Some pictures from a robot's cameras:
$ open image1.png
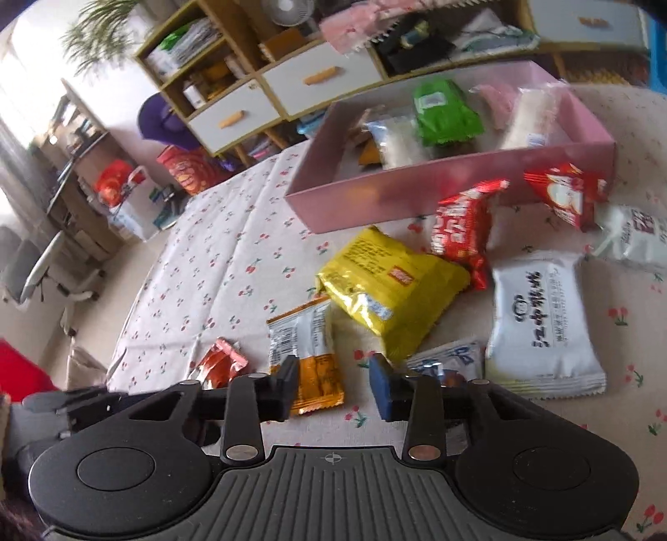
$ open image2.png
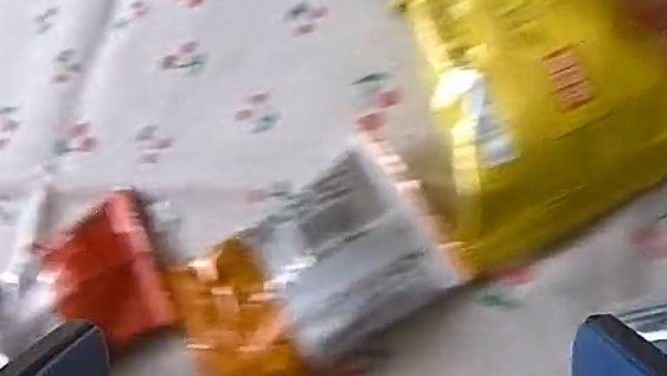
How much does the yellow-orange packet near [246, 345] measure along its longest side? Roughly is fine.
I'd guess 7 centimetres.
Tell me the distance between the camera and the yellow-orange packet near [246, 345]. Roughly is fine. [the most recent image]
21 centimetres from the camera.
